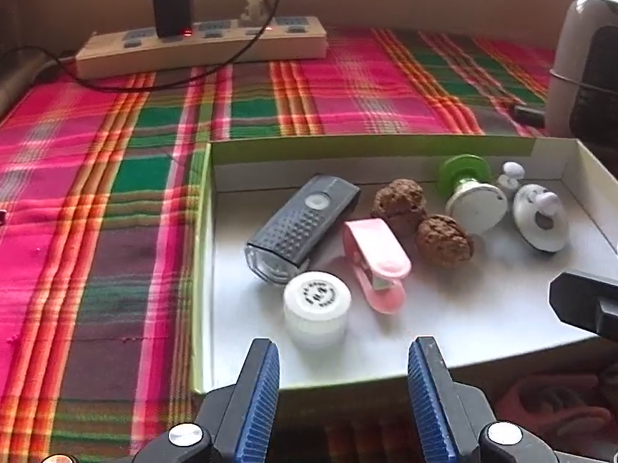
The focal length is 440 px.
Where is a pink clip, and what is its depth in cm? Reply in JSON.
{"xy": [373, 249], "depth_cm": 18.9}
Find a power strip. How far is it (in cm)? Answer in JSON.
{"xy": [293, 36], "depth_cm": 39.1}
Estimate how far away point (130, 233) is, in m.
0.22
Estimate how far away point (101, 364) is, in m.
0.16
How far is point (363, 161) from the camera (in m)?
0.25
